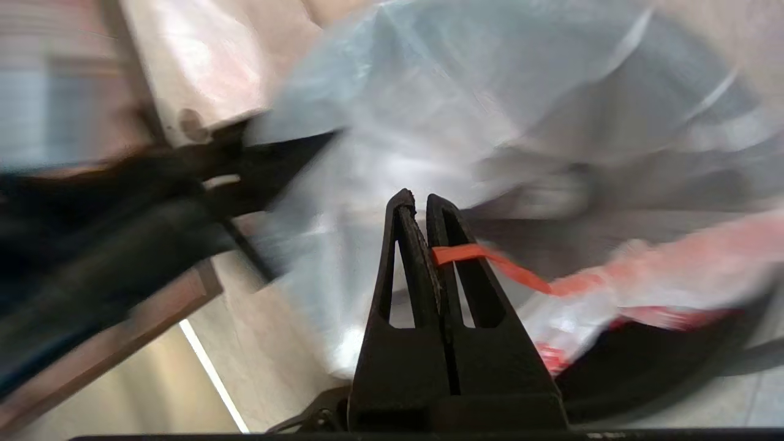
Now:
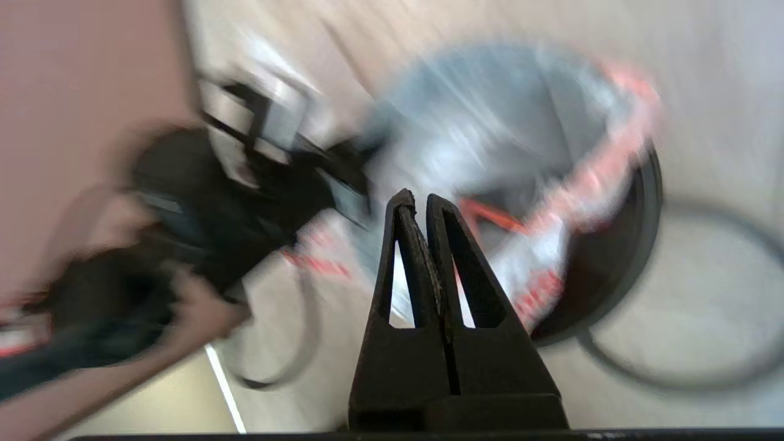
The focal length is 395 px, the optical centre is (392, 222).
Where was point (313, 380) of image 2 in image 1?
[292, 351]
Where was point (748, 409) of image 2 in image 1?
[758, 383]
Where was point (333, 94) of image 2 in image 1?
[278, 31]
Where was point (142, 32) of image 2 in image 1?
out of view
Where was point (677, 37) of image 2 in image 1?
out of view
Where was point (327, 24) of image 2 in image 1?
out of view
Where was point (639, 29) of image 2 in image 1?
out of view
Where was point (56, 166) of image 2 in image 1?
out of view
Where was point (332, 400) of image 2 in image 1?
[313, 371]
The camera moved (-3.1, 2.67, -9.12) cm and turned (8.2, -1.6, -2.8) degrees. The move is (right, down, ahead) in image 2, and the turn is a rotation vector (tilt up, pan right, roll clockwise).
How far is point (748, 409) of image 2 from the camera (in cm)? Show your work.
In image 1: (758, 383)
Lens distortion: small
Without the rotation = (758, 383) rotated by (-8.2, 1.6, 2.8) degrees = (798, 480)
Shift in y = 480 - 409 = 71 px
Pixels from centre = 480 - 222 = 258 px
Depth = (focal length × move down - pixels from centre × move ahead) / shift = (395 × 2.67 - 258 × (-9.12)) / 71 = (1054.65 - (-2352.96)) / 71 = 3407.61 / 71 = 48.0 cm
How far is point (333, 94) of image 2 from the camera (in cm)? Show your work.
In image 1: (278, 31)
Lens distortion: small
Without the rotation = (278, 31) rotated by (-8.2, 1.6, 2.8) degrees = (303, 93)
Shift in x = 303 - 333 = -30 px
Pixels from centre = 303 - 392 = -89 px
Depth = (focal length × move right - pixels from centre × move ahead) / shift = (395 × (-3.1) - (-89) × (-9.12)) / (-30) = (-1224.5 - 811.68) / (-30) = -2036.18 / (-30) = 67.9 cm
